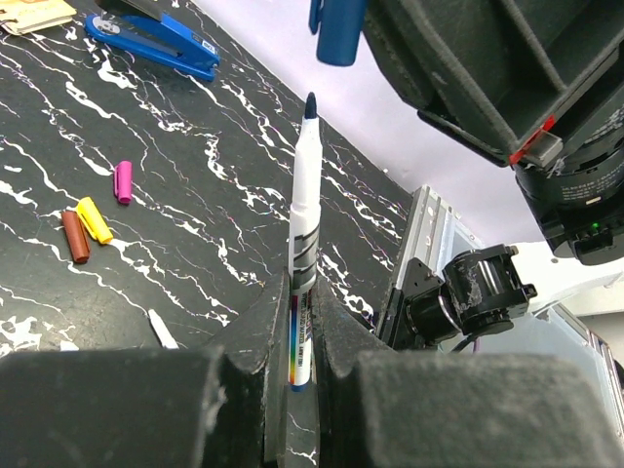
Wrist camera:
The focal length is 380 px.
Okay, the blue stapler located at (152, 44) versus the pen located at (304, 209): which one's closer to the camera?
pen
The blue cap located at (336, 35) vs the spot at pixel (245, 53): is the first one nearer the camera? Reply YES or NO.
YES
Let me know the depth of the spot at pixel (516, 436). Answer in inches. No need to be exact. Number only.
1
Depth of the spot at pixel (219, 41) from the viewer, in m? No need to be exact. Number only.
0.56
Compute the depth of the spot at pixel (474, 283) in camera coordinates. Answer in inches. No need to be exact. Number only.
16
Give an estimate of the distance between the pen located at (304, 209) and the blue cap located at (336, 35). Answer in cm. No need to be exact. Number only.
5
